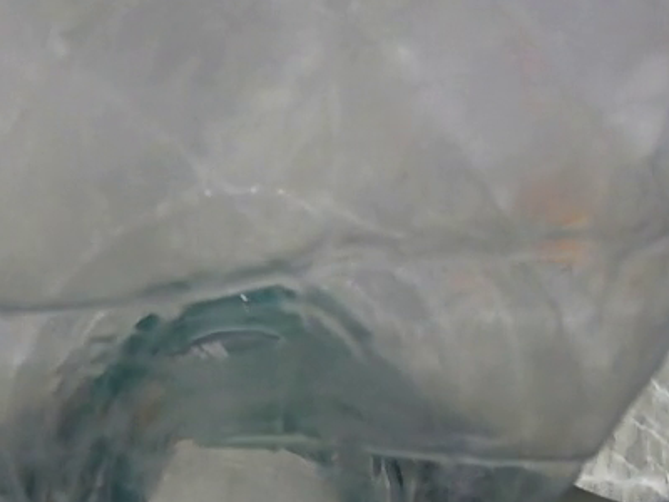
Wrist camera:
How far does the spot at pixel <628, 368> lie from the point of view of this shot? (in millimeters) Roughly is fine. Roughly 381 millimeters.
How far does the camera sit from the spot at pixel <531, 410>? (in millimeters) Roughly is fine. It's about 353 millimeters away.
Has the spot at pixel <663, 347> got more than 700 millimeters of space between it and the camera? nope
Estimate the distance from the camera to the spot at pixel <602, 491>. (in millimeters) Roughly is fine. The depth is 345 millimeters.
